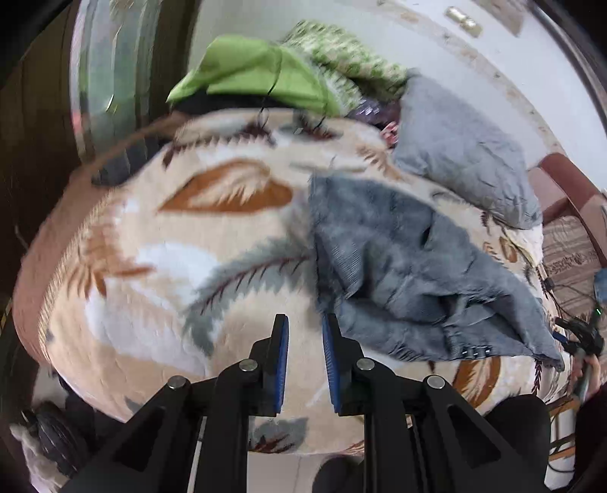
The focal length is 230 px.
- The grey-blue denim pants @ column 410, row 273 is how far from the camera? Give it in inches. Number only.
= 7.7
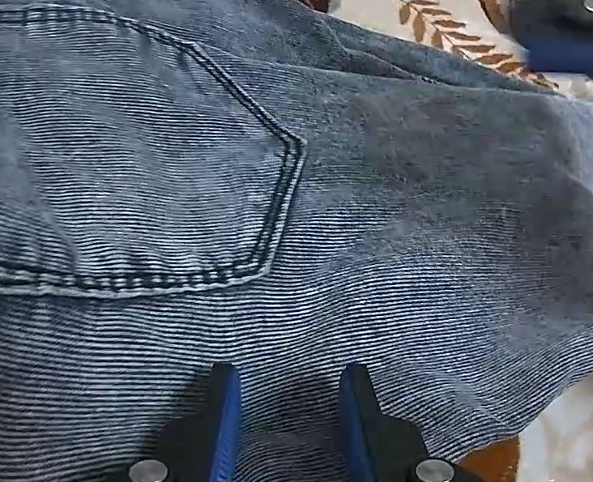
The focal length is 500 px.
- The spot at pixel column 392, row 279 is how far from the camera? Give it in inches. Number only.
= 6.1
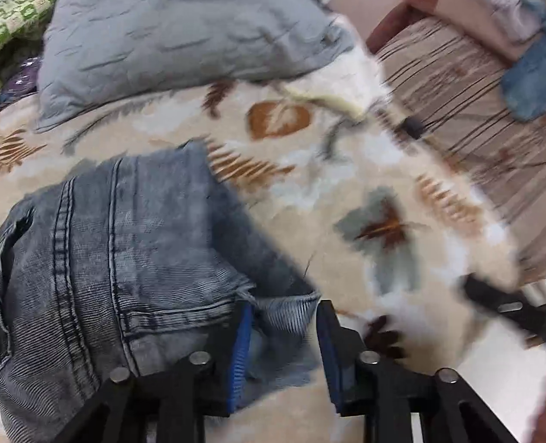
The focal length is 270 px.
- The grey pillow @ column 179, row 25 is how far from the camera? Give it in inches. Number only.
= 13.8
